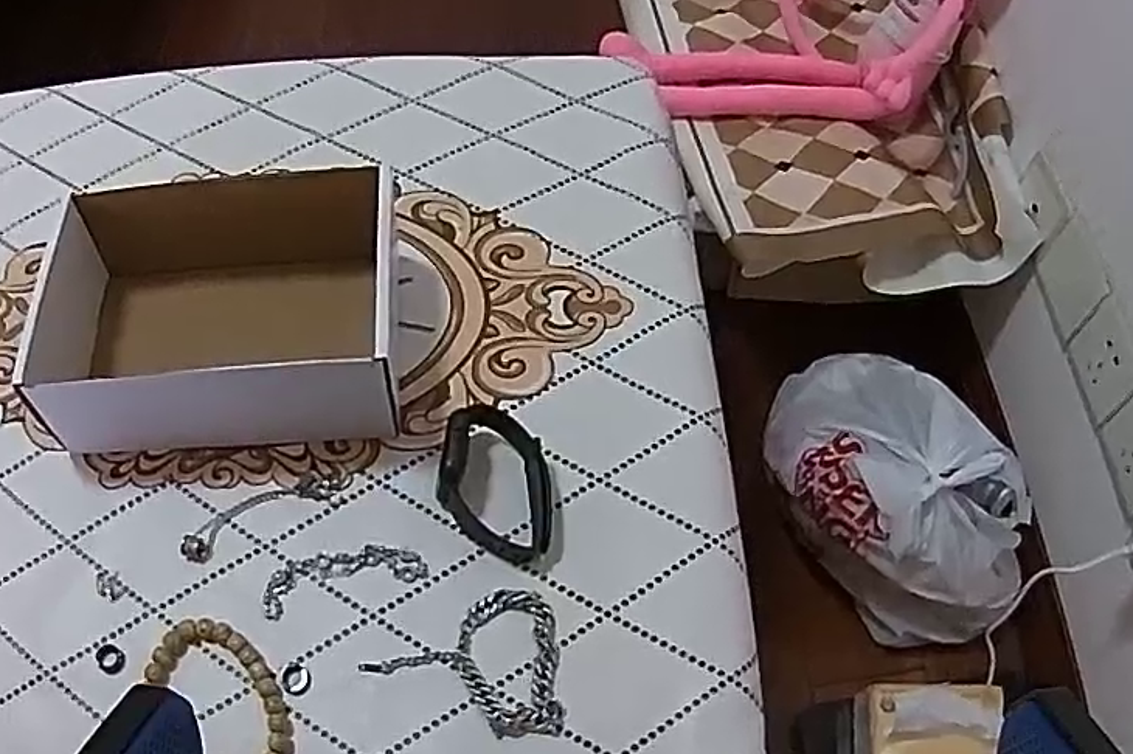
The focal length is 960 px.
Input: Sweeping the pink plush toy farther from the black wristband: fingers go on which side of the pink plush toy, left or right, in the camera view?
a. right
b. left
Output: b
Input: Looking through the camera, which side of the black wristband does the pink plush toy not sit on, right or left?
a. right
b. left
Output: b
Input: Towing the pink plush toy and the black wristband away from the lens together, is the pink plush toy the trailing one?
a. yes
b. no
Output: b
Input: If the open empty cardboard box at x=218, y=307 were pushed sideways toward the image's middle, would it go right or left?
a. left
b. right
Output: b
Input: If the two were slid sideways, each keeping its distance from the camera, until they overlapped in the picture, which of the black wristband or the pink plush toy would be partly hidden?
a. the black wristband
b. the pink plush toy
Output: b
